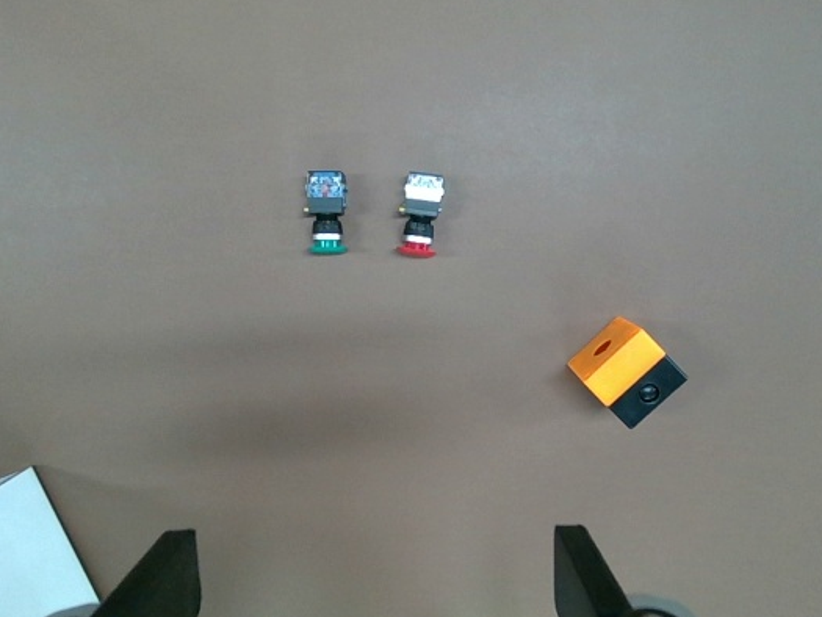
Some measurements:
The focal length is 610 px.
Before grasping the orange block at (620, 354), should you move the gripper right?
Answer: Yes.
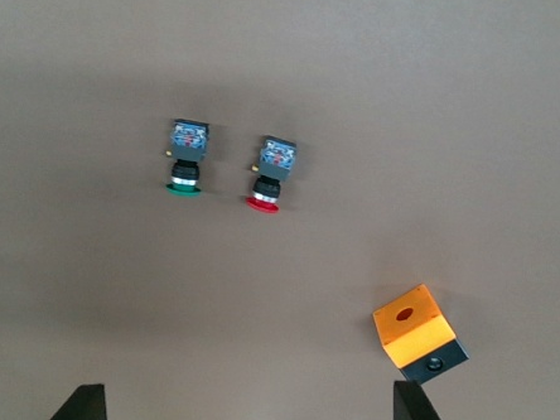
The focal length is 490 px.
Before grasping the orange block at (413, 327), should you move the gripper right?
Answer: Yes.
